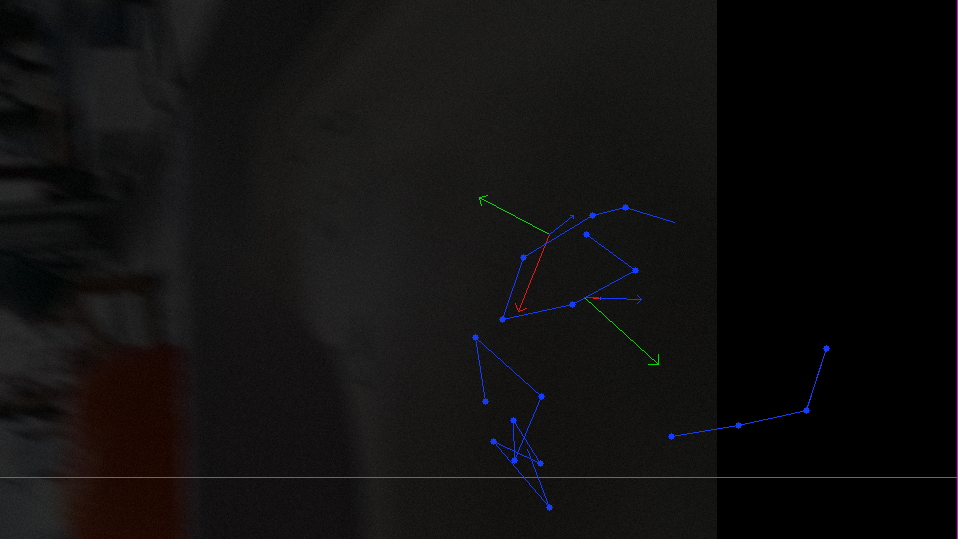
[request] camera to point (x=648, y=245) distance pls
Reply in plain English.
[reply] Point (x=648, y=245) lies at roughly 182 millimeters from the camera.
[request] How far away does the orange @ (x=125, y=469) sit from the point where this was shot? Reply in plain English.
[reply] The camera is separated from the orange @ (x=125, y=469) by 210 millimeters.
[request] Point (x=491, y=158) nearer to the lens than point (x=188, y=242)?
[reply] no
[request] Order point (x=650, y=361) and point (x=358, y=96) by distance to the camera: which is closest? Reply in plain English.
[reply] Of the two, point (x=650, y=361) and point (x=358, y=96), the one nearest the camera is point (x=650, y=361).
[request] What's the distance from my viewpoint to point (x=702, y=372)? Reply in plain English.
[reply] The image puts point (x=702, y=372) at a depth of 170 millimeters.
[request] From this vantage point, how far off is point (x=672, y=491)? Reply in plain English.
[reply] The estimated depth of point (x=672, y=491) from the camera is 180 millimeters.
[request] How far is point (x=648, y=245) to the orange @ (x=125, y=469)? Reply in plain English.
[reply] Straight-line distance, point (x=648, y=245) to the orange @ (x=125, y=469): 110 millimeters.
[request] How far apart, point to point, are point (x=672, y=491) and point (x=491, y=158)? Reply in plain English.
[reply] Measured in 3D, the distance from point (x=672, y=491) to point (x=491, y=158) is 88 millimeters.
